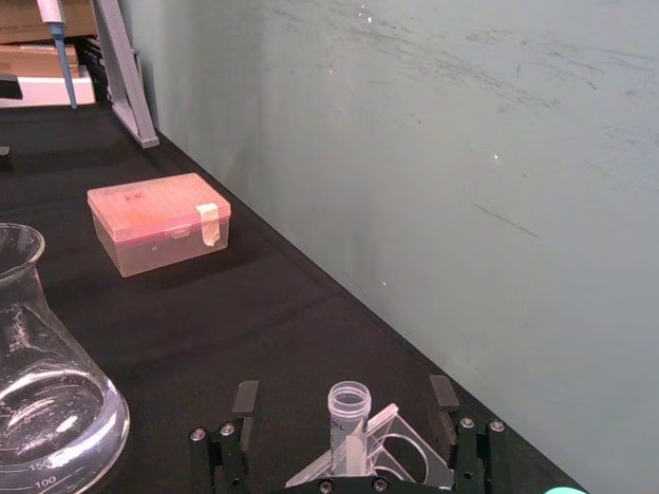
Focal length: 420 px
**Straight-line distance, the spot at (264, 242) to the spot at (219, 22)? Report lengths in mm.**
The vector from the spot at (264, 242) to the spot at (219, 22) has a length of 865 mm.

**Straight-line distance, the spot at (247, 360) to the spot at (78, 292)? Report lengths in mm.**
The vector from the spot at (247, 360) to the spot at (78, 292) has a length of 168 mm.

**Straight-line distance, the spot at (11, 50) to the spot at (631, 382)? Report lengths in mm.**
The vector from the spot at (11, 50) to the spot at (631, 382) has a length of 1976 mm.

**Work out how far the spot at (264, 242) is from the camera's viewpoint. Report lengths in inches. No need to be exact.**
The camera is separated from the spot at (264, 242) by 19 in.

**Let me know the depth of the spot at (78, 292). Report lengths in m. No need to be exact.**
Relative to the camera, the spot at (78, 292) sits at a depth of 0.37 m.

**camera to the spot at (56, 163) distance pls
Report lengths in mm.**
The range from the camera to the spot at (56, 163) is 548 mm.

